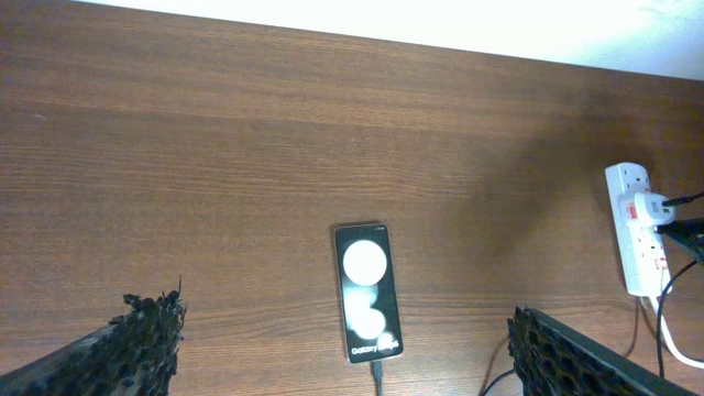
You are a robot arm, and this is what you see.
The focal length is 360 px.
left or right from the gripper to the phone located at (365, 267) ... Right
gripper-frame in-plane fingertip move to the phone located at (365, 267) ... Right 17 mm / down 208 mm
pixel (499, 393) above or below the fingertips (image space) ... Below
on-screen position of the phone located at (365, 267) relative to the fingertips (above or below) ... Above
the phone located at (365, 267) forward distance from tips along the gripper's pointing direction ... 300 mm
